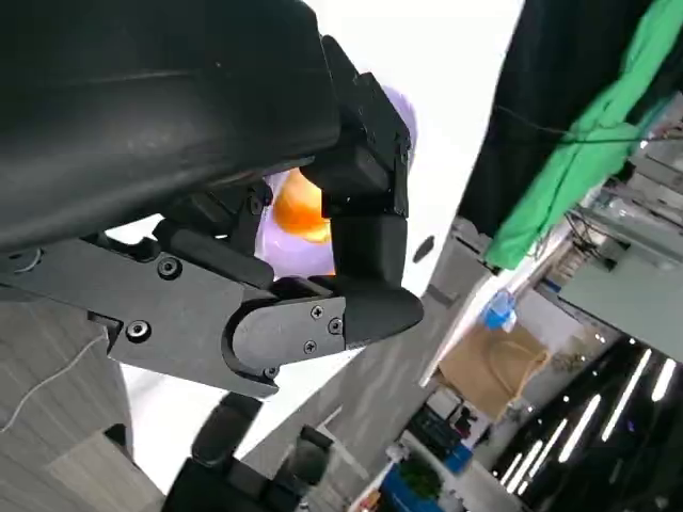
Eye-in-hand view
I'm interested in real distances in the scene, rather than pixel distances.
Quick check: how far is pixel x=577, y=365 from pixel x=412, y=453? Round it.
2.7 m

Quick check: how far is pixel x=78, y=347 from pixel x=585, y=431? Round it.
5.6 m

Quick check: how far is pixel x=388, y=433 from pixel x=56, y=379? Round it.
5.4 m

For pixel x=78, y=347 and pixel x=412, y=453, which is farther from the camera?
pixel x=412, y=453

